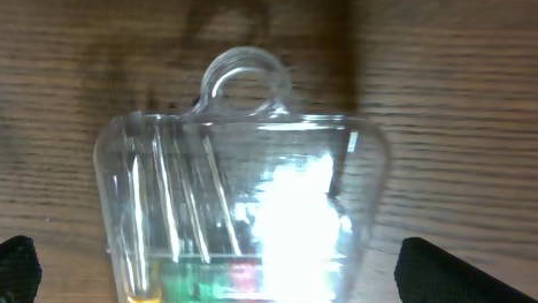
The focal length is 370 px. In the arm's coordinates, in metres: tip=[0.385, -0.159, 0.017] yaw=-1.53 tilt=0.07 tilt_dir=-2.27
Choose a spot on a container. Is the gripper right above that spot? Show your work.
Container: pixel (239, 189)
Going straight down, the gripper lands at: (211, 201)
Offset right in the image ≈ 0.008 m
Offset up in the image ≈ 0.004 m
Image right, in the arm's axes = (cos(yaw), sin(yaw)) = (cos(-1.53), sin(-1.53)) = (0.041, -0.999)
Image up, in the arm's axes = (-sin(yaw), cos(yaw)) = (0.999, 0.041)
Move = offset right × image right + offset up × image up = 0.008 × (0.041, -0.999) + 0.004 × (0.999, 0.041) = (0.004, -0.008) m
New position = tip + move = (0.385, -0.159) + (0.004, -0.008) = (0.389, -0.167) m
Distance to move = √(0.004² + (-0.008)²) = 0.009 m
Lined up (within 0.02 m)? 0.009 < 0.02, so yes
